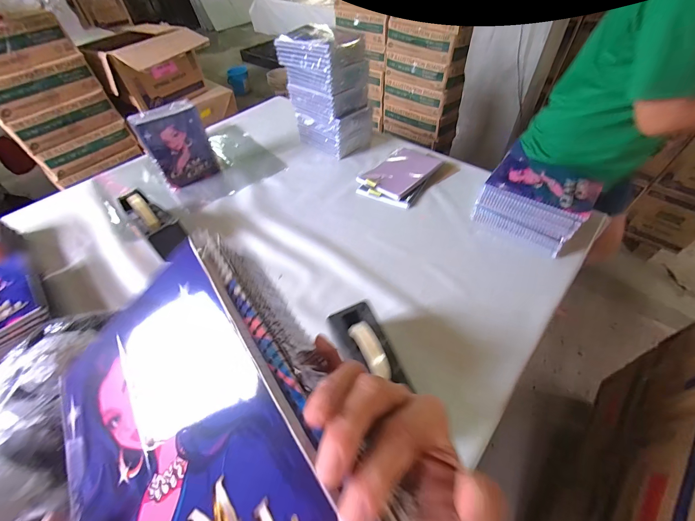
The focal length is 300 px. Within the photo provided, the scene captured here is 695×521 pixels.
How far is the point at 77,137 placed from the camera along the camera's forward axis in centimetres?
132.8

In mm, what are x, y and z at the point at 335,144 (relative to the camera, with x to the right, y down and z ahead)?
(-37, -347, 906)

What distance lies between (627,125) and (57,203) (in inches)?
55.97

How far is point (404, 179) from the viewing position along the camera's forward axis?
815mm

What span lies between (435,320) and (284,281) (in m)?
0.32

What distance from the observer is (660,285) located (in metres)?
1.55

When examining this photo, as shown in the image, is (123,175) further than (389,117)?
No

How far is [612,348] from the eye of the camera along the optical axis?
51.75 inches

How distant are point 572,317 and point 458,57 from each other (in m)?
1.29

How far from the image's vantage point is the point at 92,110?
1.33 metres

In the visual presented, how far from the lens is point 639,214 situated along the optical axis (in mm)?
1465

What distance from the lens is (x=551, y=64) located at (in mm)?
1224

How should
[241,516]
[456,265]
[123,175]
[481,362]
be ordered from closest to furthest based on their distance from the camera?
1. [241,516]
2. [481,362]
3. [456,265]
4. [123,175]

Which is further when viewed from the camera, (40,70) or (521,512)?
(40,70)

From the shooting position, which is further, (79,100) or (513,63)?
(79,100)

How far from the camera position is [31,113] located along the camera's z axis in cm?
118.4

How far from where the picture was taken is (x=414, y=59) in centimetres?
148.1

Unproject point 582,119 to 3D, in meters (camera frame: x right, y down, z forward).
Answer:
(0.557, -0.334, 0.715)

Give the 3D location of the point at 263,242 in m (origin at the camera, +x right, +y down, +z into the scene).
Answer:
(-0.201, -0.044, 0.725)

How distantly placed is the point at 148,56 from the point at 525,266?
1.69 meters

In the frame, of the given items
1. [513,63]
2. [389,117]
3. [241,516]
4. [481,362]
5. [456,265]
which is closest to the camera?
[241,516]

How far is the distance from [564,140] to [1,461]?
1.20 metres

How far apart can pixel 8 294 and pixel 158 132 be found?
0.47 m
